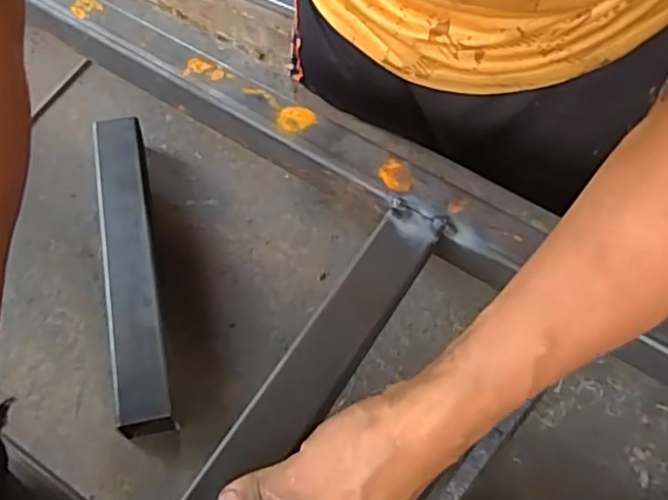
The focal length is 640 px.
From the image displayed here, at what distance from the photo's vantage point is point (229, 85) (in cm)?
50.0

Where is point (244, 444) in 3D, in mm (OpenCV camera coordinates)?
(-51, 111, 363)

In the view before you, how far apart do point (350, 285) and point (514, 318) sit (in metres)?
0.14

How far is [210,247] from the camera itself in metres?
0.54

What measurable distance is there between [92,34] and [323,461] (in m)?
0.41

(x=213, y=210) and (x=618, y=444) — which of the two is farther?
(x=213, y=210)

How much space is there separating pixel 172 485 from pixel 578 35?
42.9cm

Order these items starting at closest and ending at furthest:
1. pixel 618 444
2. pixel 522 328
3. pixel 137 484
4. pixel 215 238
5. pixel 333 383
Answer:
pixel 522 328 → pixel 333 383 → pixel 137 484 → pixel 618 444 → pixel 215 238

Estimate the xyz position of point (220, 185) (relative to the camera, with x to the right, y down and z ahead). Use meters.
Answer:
(-0.103, -0.058, 0.569)

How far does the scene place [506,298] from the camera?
309 mm

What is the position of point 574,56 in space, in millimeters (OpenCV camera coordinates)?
(178, -143, 479)

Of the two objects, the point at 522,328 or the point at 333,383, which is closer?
the point at 522,328

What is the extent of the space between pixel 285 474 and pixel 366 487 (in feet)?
0.14

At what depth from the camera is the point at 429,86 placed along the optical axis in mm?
532

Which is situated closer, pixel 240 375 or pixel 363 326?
pixel 363 326

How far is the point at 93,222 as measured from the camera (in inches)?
20.92

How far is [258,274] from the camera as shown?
1.737 feet

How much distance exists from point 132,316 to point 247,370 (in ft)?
0.31

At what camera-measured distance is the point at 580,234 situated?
0.29 m

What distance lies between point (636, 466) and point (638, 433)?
2.5cm

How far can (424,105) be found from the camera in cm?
56.2

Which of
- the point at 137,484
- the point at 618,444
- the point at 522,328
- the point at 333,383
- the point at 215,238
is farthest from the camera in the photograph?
the point at 215,238

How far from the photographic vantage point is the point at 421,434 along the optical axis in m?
0.30
